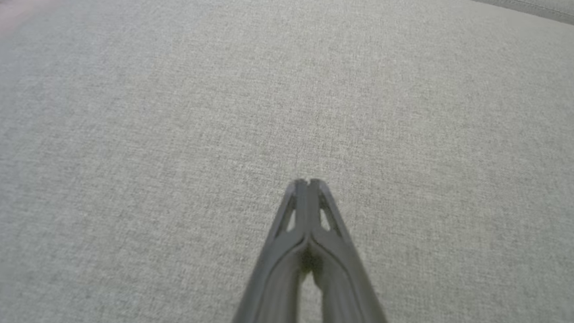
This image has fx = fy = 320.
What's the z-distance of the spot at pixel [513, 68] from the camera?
Approx. 23.9 centimeters.
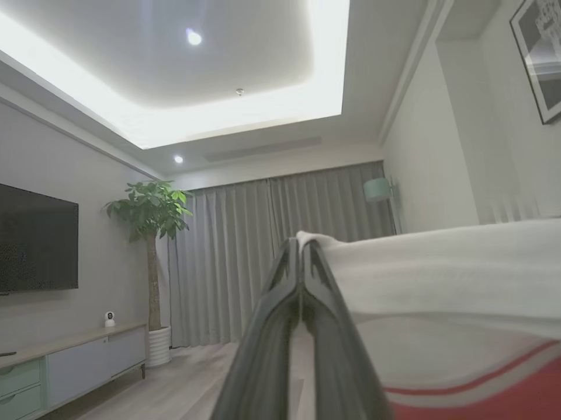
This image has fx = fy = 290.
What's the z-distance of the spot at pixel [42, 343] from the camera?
Approx. 203.5 centimeters.
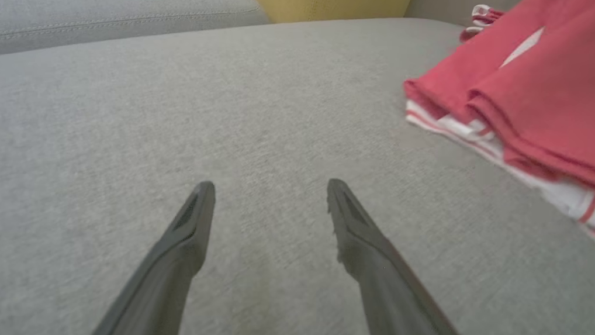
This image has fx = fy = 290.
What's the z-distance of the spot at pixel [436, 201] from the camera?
Approx. 16.7 centimeters.
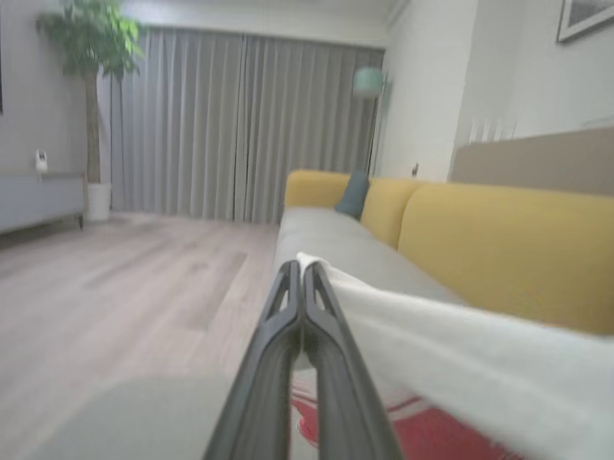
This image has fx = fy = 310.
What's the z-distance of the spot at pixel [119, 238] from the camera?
Approx. 246.4 centimeters.
